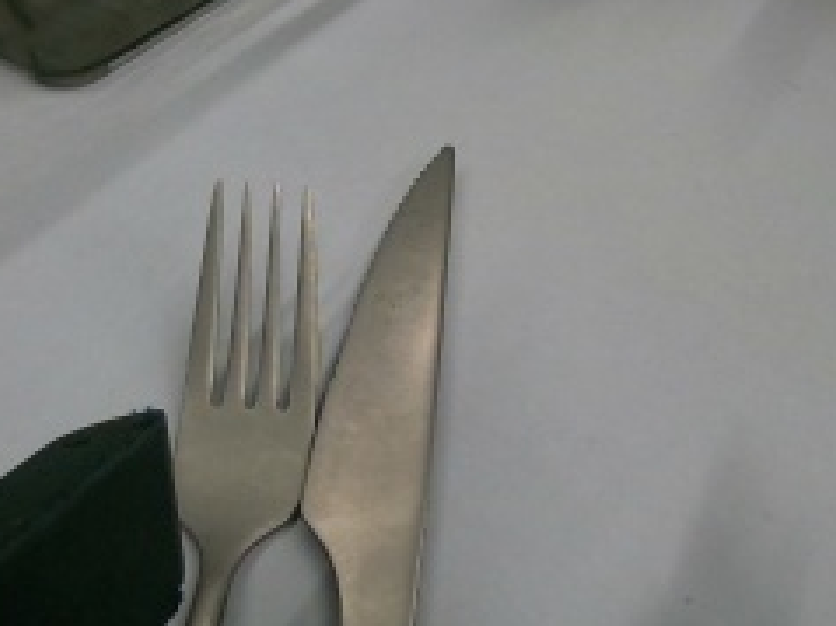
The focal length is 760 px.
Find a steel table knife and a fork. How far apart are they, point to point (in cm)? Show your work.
Steel table knife: at (372, 438), depth ≈ 13.6 cm
Fork: at (246, 431), depth ≈ 13.5 cm
Gap across the image ≈ 2.2 cm
Depth gap = 13.6 - 13.5 = 0.1 cm
Straight-line distance = sqrt(gap across the image^2 + depth gap^2) = sqrt(2.2^2 + 0.1^2) = 2.2 cm
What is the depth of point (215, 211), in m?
0.16
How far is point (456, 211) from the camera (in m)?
0.18
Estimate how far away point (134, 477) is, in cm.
7.5
